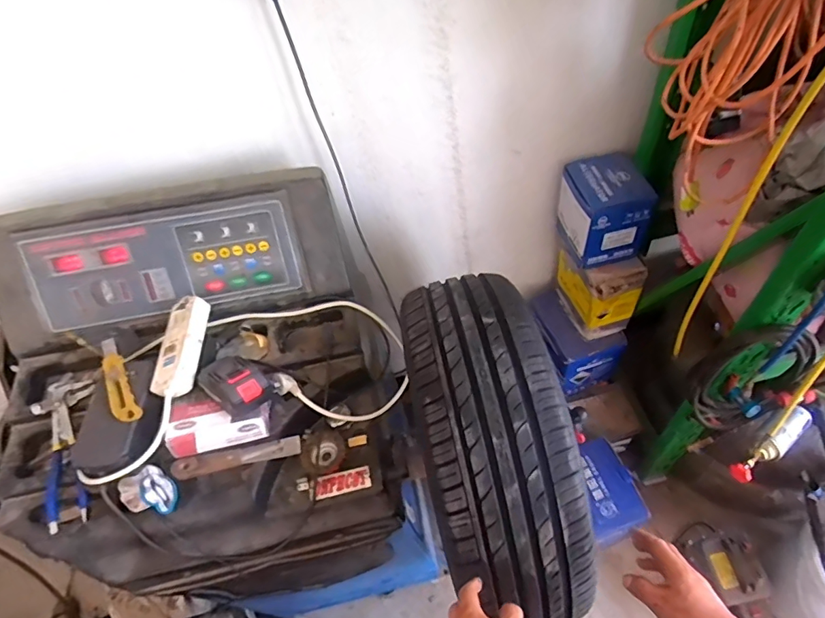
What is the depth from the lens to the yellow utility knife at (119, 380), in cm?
74.2
